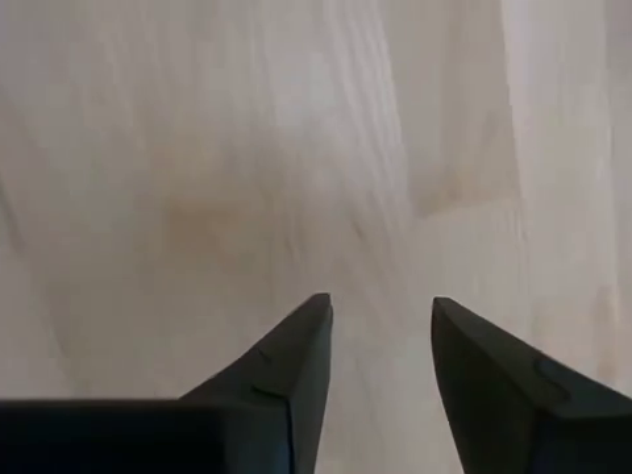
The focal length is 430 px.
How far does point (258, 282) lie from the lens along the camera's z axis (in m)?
0.163

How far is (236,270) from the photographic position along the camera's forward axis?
0.161 m

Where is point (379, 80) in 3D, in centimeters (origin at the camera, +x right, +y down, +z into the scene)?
(2.4, -5.8, 15.7)

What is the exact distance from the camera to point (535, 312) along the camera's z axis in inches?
7.15

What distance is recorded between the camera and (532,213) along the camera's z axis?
174 mm

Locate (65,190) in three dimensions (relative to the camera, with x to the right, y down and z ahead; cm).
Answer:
(-8.4, -1.6, 14.9)

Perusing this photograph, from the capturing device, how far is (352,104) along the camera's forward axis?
15.7 cm

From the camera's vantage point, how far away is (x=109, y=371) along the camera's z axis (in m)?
0.161

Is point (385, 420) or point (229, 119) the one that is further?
point (385, 420)

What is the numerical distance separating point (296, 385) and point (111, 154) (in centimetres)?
11.9

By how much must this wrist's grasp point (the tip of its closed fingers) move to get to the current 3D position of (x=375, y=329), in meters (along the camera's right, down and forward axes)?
(0.006, 0.019, 0.065)

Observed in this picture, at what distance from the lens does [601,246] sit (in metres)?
0.181

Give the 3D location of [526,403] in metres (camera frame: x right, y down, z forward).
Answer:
(0.030, 0.024, 0.059)

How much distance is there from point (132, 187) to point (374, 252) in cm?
9.1

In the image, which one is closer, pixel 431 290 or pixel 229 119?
pixel 229 119

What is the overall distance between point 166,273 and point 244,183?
43 millimetres

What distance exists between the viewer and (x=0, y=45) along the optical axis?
14.0 cm

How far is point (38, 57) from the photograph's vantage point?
5.57 inches

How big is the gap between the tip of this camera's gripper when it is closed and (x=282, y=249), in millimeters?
64

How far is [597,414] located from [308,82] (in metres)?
0.134

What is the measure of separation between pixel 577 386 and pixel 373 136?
0.117 metres

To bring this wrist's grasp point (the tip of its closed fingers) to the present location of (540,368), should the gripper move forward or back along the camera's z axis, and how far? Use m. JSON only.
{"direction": "back", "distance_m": 0.042}

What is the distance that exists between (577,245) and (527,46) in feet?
0.285

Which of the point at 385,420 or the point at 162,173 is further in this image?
the point at 385,420

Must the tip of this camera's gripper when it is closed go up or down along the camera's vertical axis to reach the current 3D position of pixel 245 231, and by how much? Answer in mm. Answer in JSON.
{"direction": "up", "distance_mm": 21}
